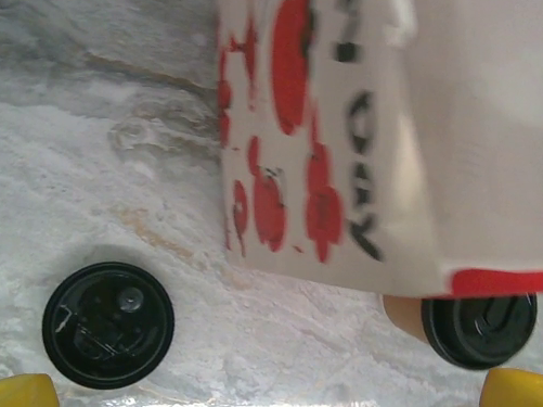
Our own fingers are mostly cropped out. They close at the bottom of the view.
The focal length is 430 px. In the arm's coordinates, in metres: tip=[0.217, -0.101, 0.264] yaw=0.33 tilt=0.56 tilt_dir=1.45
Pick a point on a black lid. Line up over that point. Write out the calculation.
Black lid: at (108, 319)
Where the gripper would land: (181, 297)
Error right in the picture ≈ -0.054 m
Error up in the picture ≈ -0.015 m
Picture right, in the arm's axes = (cos(yaw), sin(yaw)) = (cos(0.33), sin(0.33)) = (0.946, 0.324)
Picture up, in the arm's axes = (-sin(yaw), cos(yaw)) = (-0.324, 0.946)
Move = error right × picture right + error up × picture up = -0.054 × (0.946, 0.324) + (-0.015) × (-0.324, 0.946) = (-0.046, -0.032) m
New position = tip + move = (0.217, -0.101) + (-0.046, -0.032) = (0.171, -0.133) m
Distance to move = √((-0.046)² + (-0.032)²) = 0.056 m
Already lined up (within 0.02 m)? 0.056 ≥ 0.02, so no
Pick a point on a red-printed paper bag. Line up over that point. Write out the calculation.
Red-printed paper bag: at (410, 121)
Where the gripper would land: (181, 297)
Error right in the picture ≈ 0.030 m
Error up in the picture ≈ 0.060 m
Picture right, in the arm's axes = (cos(yaw), sin(yaw)) = (cos(0.33), sin(0.33)) = (0.946, 0.324)
Picture up, in the arm's axes = (-sin(yaw), cos(yaw)) = (-0.324, 0.946)
Move = error right × picture right + error up × picture up = 0.030 × (0.946, 0.324) + 0.060 × (-0.324, 0.946) = (0.009, 0.066) m
New position = tip + move = (0.217, -0.101) + (0.009, 0.066) = (0.226, -0.035) m
Distance to move = √(0.009² + 0.066²) = 0.067 m
Already lined up (within 0.02 m)? 0.067 ≥ 0.02, so no
